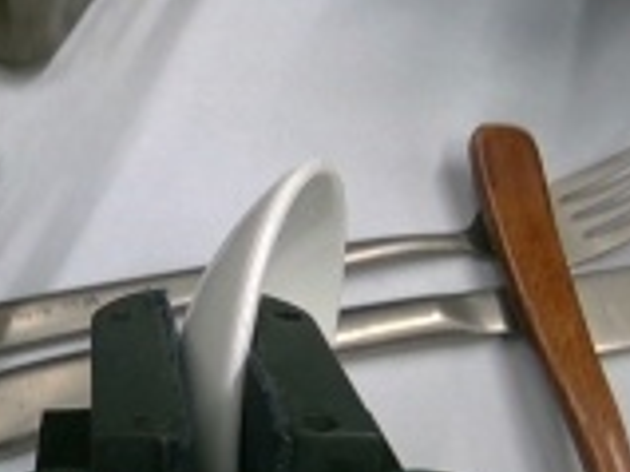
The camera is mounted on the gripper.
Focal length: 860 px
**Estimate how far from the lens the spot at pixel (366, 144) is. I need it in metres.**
~0.24 m

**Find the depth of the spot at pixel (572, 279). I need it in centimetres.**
~21 cm

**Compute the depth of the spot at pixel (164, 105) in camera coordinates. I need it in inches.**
~9 in

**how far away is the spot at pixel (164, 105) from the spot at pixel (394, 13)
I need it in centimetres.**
~8 cm

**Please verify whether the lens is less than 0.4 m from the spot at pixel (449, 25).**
yep

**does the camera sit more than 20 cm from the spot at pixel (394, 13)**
yep

